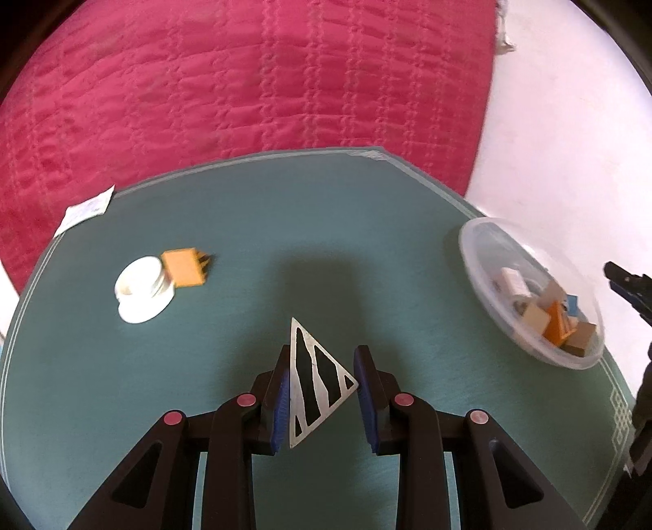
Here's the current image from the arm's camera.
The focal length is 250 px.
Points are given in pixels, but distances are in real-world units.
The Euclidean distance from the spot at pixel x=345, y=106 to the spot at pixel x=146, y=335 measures 61.3 cm.
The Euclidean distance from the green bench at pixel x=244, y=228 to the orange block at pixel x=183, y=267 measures 10.5 cm.
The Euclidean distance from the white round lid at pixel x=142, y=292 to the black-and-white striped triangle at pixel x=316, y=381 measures 16.5 cm.
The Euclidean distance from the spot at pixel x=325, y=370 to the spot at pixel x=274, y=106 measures 56.2 cm.
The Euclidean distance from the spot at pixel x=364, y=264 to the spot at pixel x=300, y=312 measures 8.4 cm.
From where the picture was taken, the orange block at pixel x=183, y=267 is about 18.7 cm away.
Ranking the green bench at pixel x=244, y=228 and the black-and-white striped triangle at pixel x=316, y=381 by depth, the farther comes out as the green bench.
